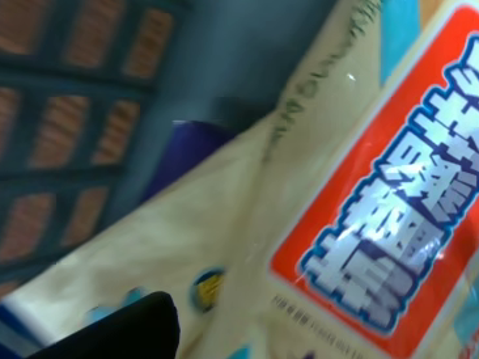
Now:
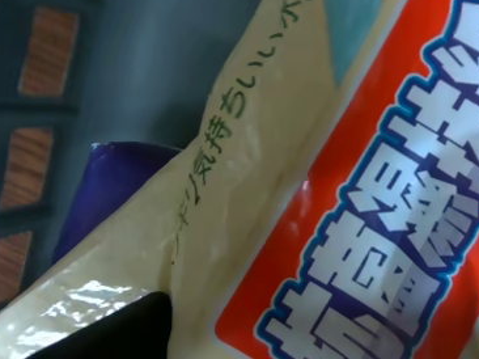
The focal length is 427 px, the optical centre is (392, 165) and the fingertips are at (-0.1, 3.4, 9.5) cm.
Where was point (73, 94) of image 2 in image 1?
[158, 79]
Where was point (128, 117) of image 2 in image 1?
[198, 102]
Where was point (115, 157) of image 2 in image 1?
[196, 131]
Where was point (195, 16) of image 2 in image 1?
[261, 24]
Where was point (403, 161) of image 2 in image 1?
[423, 146]
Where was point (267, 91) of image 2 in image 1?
[333, 82]
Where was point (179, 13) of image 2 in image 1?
[247, 23]
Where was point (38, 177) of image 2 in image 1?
[118, 142]
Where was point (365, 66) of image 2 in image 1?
[402, 75]
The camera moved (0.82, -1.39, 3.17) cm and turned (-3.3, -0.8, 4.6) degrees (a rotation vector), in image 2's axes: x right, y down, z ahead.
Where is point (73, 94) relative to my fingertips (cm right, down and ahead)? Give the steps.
Match in image 1: (158, 79)
Lens distortion: small
With the camera's turn undone = (158, 79) rotated by (3.3, 0.8, -4.6) degrees = (156, 73)
Shift in x = 156 - 73 = 83 px
Pixels from centre = 156 - 392 = -236 px
Depth = (focal length * move right - pixels from centre * move ahead) / shift = (427 * 0.82 - (-236) * 3.17) / 83 = (350.14 - (-748.12)) / 83 = 1098.26 / 83 = 13.2 cm
Right of the camera ≈ -10.0 cm
Down from the camera ≈ -2.2 cm
Offset = (right, down, depth) - fingertips = (-10.0, -2.2, 13.2) - (-0.1, 3.4, 9.5) = (-9.9, -5.6, 3.7) cm
Between the fingers? no
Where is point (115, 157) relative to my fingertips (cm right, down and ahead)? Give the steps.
Match in image 1: (196, 131)
Lens distortion: small
With the camera's turn undone = (196, 131) rotated by (3.3, 0.8, -4.6) degrees = (199, 122)
Shift in x = 199 - 115 = 84 px
Pixels from centre = 199 - 392 = -193 px
Depth = (focal length * move right - pixels from centre * move ahead) / shift = (427 * 0.82 - (-193) * 3.17) / 84 = (350.14 - (-611.81)) / 84 = 961.95 / 84 = 11.5 cm
Right of the camera = (x - centre x) * depth / focal length = (115 - 392) * 11.5 / 427 = -7.5 cm
Down from the camera = (y - centre y) * depth / focal length = (157 - 165) * 11.5 / 427 = -0.2 cm
Offset = (right, down, depth) - fingertips = (-7.5, -0.2, 11.5) - (-0.1, 3.4, 9.5) = (-7.4, -3.6, 2.0) cm
Between the fingers? no
